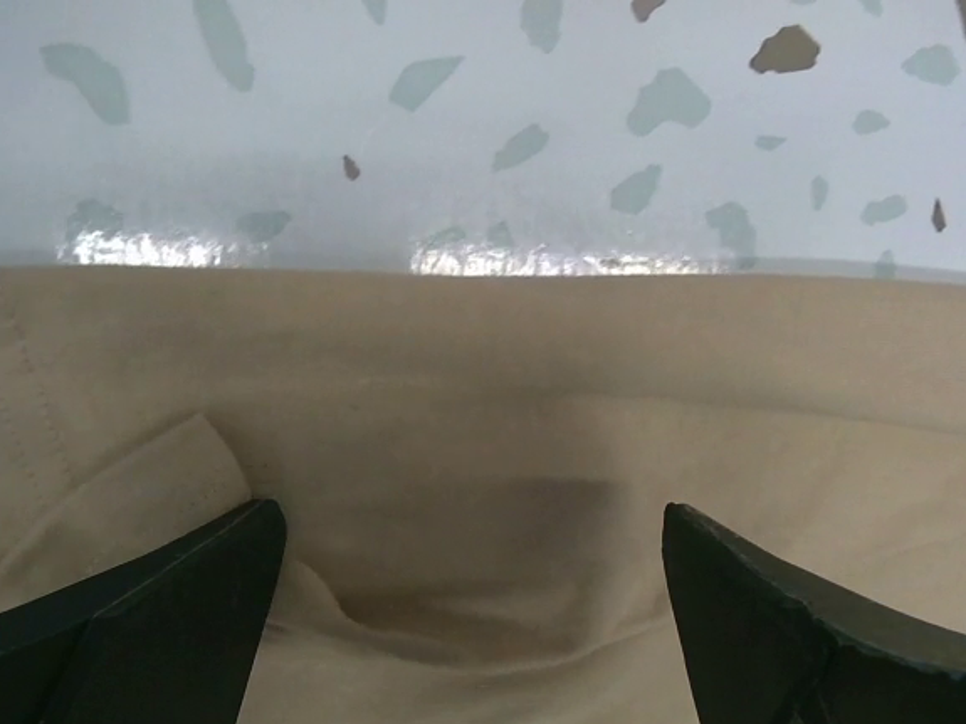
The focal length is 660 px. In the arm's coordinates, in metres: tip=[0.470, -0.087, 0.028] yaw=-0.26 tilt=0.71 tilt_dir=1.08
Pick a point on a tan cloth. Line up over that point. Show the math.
Tan cloth: pixel (474, 445)
Where the gripper would land: (461, 498)
Error right in the picture: about 0.004 m
Error up in the picture: about 0.012 m
Picture right, in the arm's axes = (cos(yaw), sin(yaw)) = (cos(-0.26), sin(-0.26)) = (0.966, -0.257)
Picture up, in the arm's axes = (-sin(yaw), cos(yaw)) = (0.257, 0.966)
Move = error right * picture right + error up * picture up = 0.004 * (0.966, -0.257) + 0.012 * (0.257, 0.966) = (0.007, 0.011) m
Target = tip + move = (0.470, -0.087) + (0.007, 0.011) = (0.477, -0.076) m
Distance to move = sqrt(0.007^2 + 0.011^2) = 0.013 m
Already lined up (within 0.02 m)? 0.013 < 0.02, so yes
